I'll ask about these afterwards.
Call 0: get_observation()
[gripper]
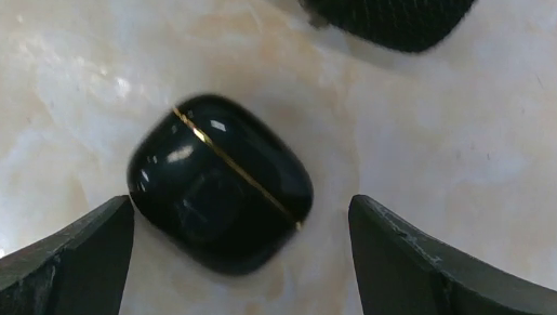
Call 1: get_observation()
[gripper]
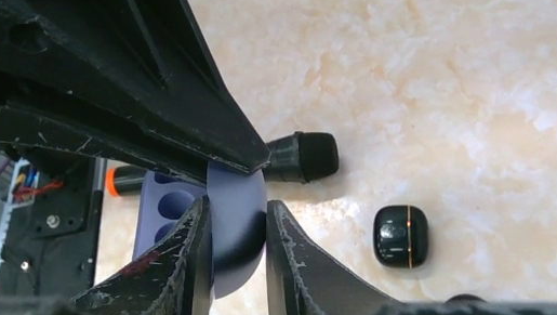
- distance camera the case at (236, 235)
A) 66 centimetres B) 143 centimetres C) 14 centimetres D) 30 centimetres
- C
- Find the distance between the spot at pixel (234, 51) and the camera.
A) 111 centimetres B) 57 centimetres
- B
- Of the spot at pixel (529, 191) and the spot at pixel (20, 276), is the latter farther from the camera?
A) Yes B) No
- A
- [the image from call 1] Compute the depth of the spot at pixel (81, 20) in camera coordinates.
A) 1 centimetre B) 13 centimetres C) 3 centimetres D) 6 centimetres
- B
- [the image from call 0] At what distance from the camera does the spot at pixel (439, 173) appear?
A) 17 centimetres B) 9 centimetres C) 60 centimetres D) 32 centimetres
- A
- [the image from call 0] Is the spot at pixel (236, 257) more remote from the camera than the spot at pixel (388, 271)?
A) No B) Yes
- B
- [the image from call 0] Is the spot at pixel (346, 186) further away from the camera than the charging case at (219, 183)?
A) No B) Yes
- B
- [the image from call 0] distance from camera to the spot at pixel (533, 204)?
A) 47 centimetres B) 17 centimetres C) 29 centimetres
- B
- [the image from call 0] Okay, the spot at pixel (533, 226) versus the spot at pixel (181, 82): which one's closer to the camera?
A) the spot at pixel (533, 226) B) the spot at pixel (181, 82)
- B
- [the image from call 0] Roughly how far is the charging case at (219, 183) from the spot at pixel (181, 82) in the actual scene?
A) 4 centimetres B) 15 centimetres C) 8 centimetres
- A
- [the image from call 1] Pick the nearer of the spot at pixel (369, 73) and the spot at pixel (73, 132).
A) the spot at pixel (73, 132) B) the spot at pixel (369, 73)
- A
